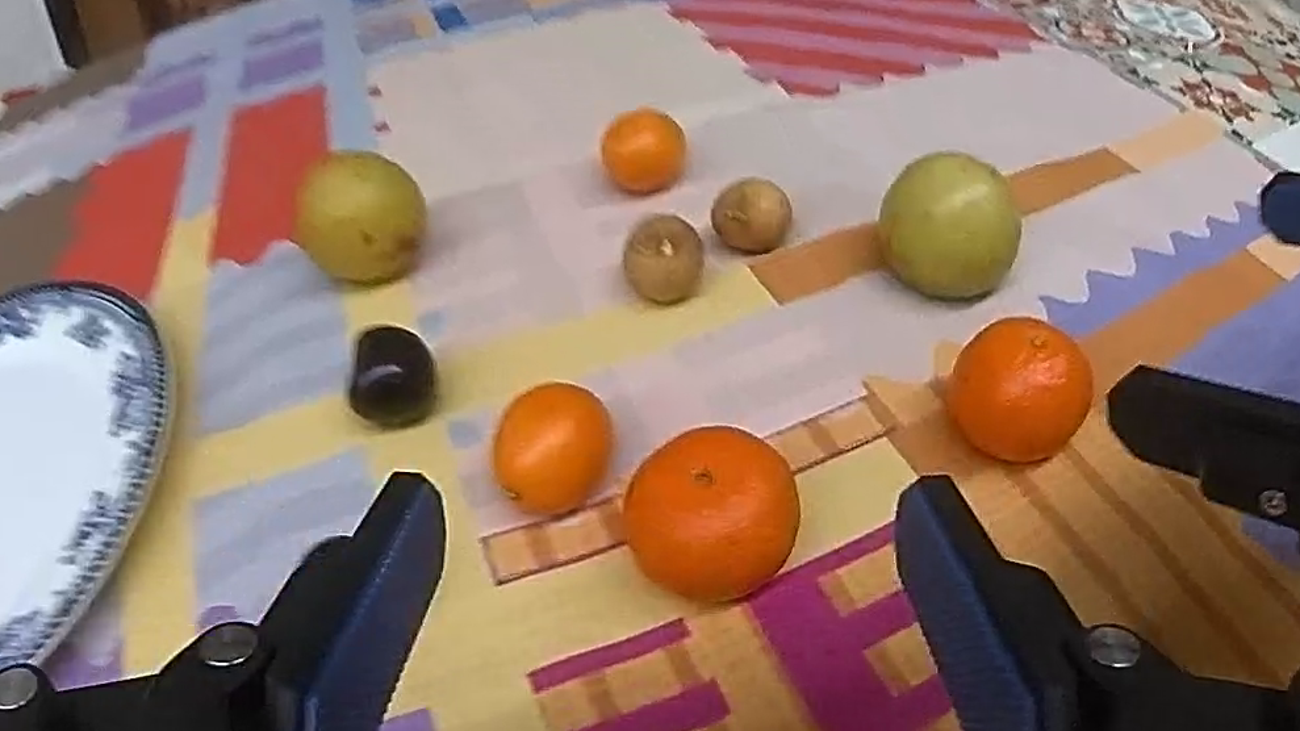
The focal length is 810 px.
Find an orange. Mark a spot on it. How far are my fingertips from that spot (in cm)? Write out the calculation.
Where the fingertips would meet: at (667, 489), depth ≈ 13.1 cm
Orange: at (711, 509), depth ≈ 16.9 cm
Ahead = object depth - fingertip depth = 16.9 - 13.1 = 3.8 cm
Right of the fingertips ≈ 0.9 cm
Down from the fingertips ≈ 1.5 cm
Distance = √(ahead² + right² + down²) = √(3.8² + 0.9² + 1.5²) = 4.2 cm
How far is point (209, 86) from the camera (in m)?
0.467
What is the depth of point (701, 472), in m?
0.174
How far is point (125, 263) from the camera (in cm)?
31.1
